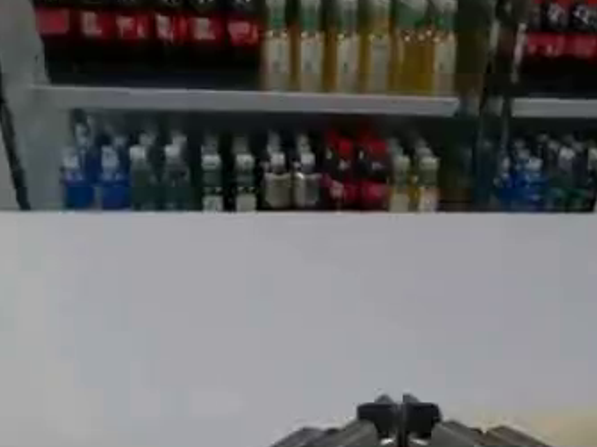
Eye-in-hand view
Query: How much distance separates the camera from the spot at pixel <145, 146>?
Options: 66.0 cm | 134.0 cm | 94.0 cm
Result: 134.0 cm
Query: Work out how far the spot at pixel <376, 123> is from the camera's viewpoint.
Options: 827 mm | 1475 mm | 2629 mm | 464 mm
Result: 1475 mm
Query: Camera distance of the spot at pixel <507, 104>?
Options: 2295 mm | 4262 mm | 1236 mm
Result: 1236 mm
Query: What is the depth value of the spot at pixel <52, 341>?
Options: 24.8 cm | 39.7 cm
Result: 39.7 cm
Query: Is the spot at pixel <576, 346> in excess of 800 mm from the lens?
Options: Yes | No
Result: No
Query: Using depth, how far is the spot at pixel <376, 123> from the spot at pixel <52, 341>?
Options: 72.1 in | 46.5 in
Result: 46.5 in
